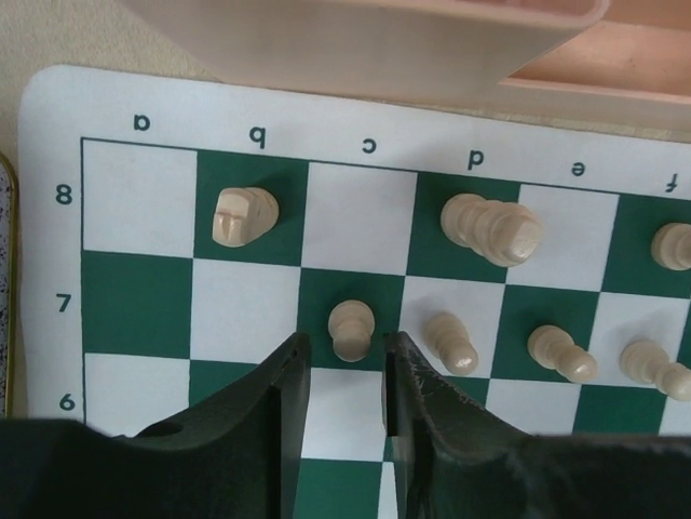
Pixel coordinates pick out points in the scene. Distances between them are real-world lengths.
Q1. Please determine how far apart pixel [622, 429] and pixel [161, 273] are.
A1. 185mm.

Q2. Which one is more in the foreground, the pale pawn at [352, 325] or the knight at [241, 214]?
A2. The knight.

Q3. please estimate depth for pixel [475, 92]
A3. 129mm.

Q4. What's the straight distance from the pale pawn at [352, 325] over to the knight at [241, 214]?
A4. 51mm.

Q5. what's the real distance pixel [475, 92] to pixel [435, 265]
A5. 61mm.

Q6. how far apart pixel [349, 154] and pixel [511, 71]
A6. 67mm.

